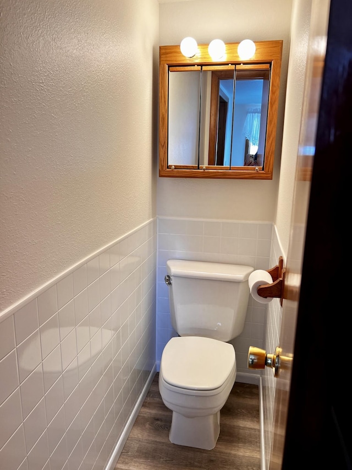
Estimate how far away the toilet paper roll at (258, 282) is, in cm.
100.7
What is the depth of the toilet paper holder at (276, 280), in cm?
89.0
